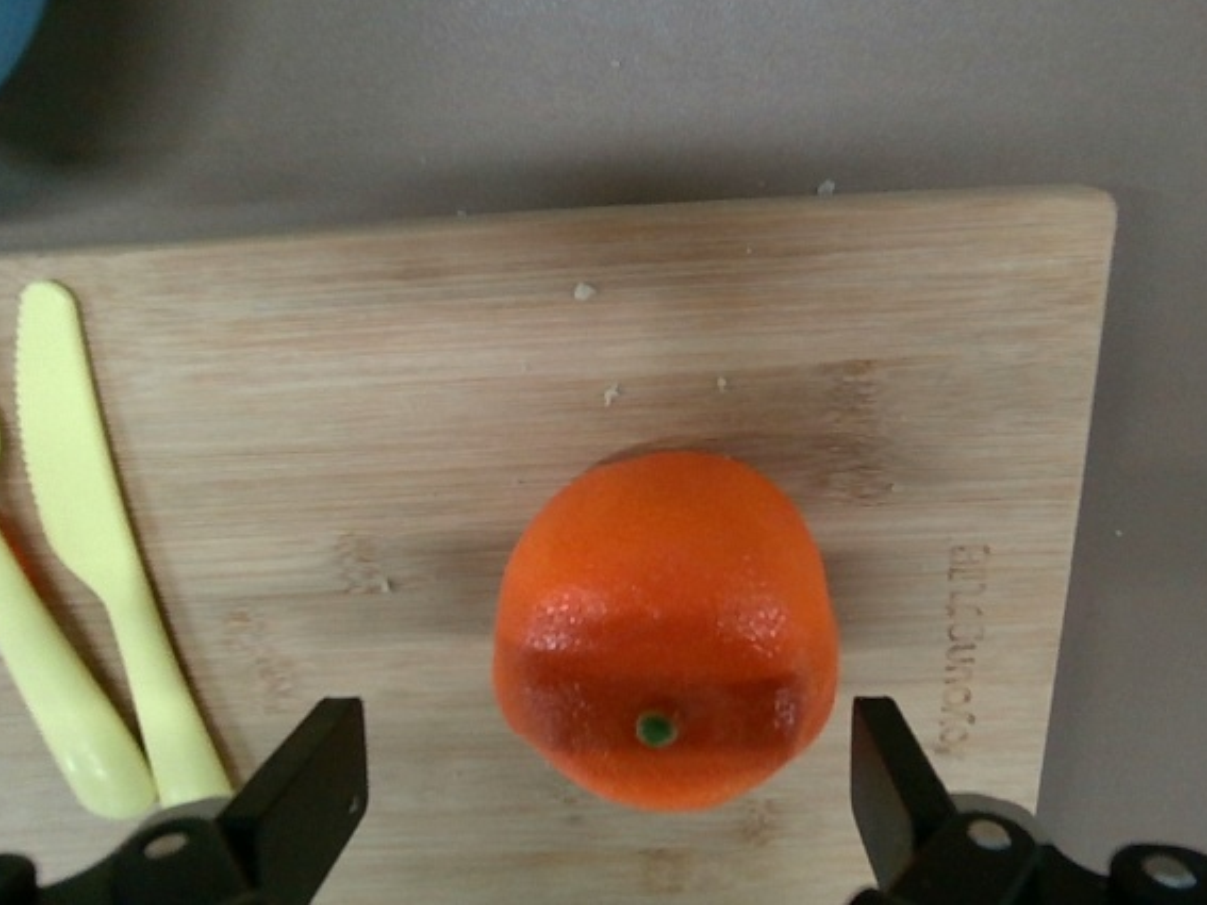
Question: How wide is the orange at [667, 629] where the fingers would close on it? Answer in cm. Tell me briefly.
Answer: Best guess: 6.8 centimetres.

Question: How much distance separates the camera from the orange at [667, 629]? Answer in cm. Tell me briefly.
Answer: Depth: 14.9 centimetres.

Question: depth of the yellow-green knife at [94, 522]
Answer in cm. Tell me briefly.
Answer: Depth: 20.1 centimetres.

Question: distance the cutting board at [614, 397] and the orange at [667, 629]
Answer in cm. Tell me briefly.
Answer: Somewhere around 6.1 centimetres.

